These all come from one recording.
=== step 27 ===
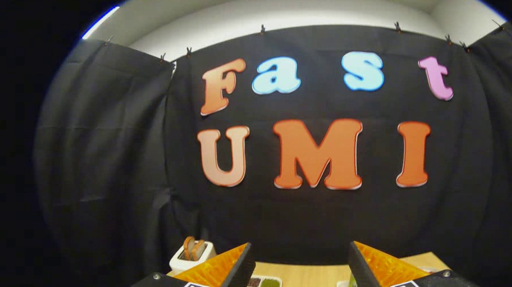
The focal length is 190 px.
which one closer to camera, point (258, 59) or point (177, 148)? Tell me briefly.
point (258, 59)
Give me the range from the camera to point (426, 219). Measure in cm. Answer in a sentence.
It's roughly 48.9 centimeters from the lens.
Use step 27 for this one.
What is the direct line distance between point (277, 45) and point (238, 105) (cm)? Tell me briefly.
~38.8 centimeters
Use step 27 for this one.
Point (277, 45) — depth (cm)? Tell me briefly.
Looks like 79.2 centimeters.
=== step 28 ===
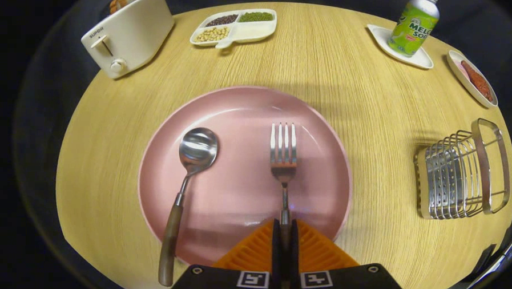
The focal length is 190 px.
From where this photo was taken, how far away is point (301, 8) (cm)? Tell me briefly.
33.6 centimeters from the camera.
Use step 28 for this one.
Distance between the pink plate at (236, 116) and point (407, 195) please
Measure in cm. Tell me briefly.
Best guess: 22.1 centimeters.
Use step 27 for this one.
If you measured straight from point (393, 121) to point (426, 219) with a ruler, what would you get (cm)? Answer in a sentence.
It comes to 53.7 centimeters.
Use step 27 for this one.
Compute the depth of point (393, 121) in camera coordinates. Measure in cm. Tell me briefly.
Approximately 58.2 centimeters.
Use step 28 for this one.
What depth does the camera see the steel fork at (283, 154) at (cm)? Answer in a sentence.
I'd estimate 17.7 centimeters.
